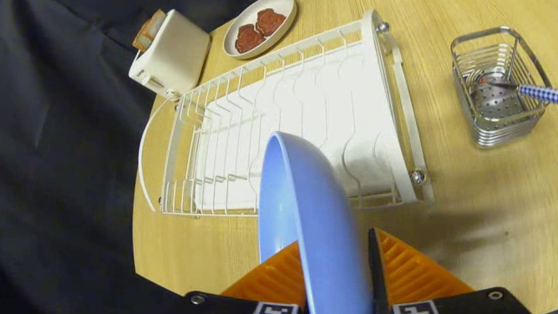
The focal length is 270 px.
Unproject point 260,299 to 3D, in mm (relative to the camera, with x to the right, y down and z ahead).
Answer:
(-11, 62, 90)

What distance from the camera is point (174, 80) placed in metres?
0.589

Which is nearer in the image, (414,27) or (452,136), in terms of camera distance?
(452,136)

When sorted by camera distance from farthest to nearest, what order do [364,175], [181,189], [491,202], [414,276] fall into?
1. [181,189]
2. [364,175]
3. [491,202]
4. [414,276]

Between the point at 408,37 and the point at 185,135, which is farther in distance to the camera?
the point at 185,135

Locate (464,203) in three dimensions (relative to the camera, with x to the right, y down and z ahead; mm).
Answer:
(191, 64, 240)

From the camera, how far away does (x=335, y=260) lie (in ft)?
0.307

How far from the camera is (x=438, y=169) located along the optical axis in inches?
10.57

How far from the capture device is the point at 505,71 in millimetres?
209

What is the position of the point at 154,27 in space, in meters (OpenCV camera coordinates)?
(-0.321, -0.329, 0.537)

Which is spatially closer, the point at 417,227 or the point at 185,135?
the point at 417,227

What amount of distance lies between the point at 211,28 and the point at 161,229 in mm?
738

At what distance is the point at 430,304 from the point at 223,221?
1.373 feet

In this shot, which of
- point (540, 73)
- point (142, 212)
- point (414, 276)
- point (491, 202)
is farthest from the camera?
point (142, 212)

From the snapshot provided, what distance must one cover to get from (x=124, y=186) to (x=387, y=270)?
3.545ft

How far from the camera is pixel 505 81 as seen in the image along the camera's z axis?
8.53 inches

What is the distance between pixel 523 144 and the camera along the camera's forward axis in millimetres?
206

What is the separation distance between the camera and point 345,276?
8.9 cm

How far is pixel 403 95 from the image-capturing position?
1.007ft

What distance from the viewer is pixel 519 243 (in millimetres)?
187

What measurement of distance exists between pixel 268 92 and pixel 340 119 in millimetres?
158

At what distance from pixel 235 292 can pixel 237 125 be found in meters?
0.416

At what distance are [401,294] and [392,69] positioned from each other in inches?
12.96
